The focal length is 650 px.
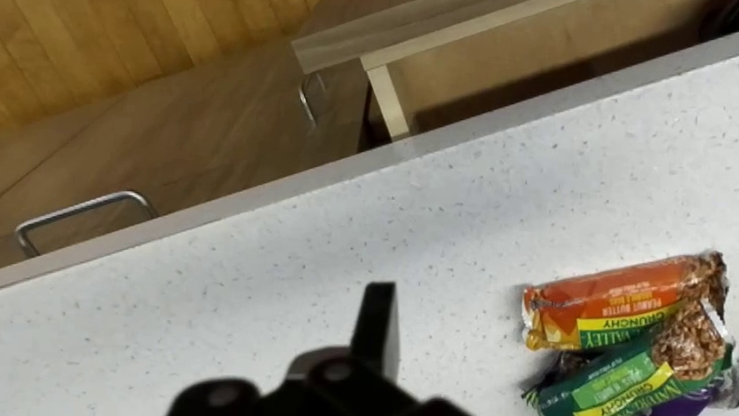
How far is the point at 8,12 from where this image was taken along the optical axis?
1193 mm

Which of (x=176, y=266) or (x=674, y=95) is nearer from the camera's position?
(x=674, y=95)

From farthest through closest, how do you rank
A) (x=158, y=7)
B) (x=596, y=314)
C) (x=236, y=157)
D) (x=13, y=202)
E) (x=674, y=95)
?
(x=158, y=7)
(x=13, y=202)
(x=236, y=157)
(x=596, y=314)
(x=674, y=95)

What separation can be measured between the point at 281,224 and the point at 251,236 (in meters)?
0.019

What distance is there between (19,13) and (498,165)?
1.107 meters

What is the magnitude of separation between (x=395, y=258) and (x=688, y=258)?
0.177 metres

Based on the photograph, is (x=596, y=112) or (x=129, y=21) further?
(x=129, y=21)

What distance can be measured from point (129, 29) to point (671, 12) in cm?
98.1

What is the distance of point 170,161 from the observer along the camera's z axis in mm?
650

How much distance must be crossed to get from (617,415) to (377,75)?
0.824 ft

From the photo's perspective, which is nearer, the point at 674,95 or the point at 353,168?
the point at 674,95

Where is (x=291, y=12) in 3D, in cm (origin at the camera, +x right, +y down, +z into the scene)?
(-13.0, -33.6, 115.9)

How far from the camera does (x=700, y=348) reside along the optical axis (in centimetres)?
34.4

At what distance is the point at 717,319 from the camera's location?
0.344 m

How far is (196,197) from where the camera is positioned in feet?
1.737

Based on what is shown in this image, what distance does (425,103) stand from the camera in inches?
19.70

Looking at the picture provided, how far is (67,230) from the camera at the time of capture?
529 millimetres

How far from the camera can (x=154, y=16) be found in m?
1.179

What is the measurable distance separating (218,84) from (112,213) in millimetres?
435

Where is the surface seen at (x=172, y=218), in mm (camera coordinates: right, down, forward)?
(-118, 7, 411)

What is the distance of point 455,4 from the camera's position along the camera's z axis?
364 millimetres

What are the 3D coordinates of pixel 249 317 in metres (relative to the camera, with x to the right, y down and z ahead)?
(-0.073, 0.068, 0.408)

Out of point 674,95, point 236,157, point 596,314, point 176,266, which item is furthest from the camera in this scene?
point 236,157
